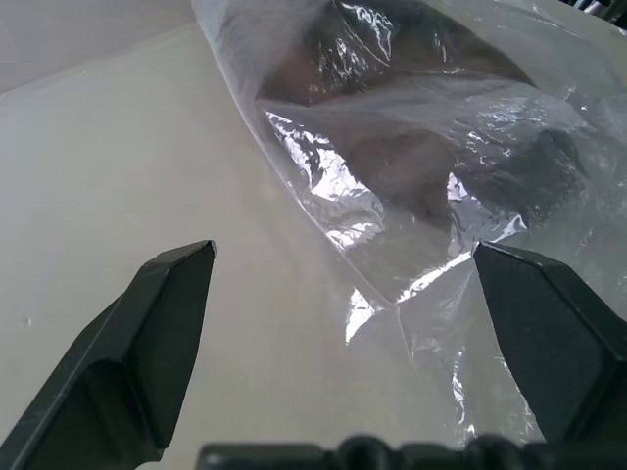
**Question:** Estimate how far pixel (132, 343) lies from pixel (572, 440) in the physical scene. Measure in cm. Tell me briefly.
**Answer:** Taking depth into account, pixel (572, 440) and pixel (132, 343) are 7.5 centimetres apart.

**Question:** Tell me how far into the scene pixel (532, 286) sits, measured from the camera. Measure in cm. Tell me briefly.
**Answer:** In this image, the depth of pixel (532, 286) is roughly 7.8 centimetres.

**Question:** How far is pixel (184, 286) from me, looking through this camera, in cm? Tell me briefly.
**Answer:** Relative to the camera, pixel (184, 286) sits at a depth of 7.9 centimetres.

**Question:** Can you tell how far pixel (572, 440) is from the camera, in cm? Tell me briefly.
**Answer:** From where the picture was taken, pixel (572, 440) is about 6.5 centimetres away.

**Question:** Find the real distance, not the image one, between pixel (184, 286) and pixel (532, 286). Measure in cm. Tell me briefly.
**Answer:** Pixel (184, 286) and pixel (532, 286) sit about 7.1 centimetres from each other.

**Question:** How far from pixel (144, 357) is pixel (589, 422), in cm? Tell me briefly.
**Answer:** The real-world distance between pixel (589, 422) and pixel (144, 357) is approximately 7.4 centimetres.

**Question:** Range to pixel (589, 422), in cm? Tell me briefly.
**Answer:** In this image, the depth of pixel (589, 422) is roughly 6.3 centimetres.

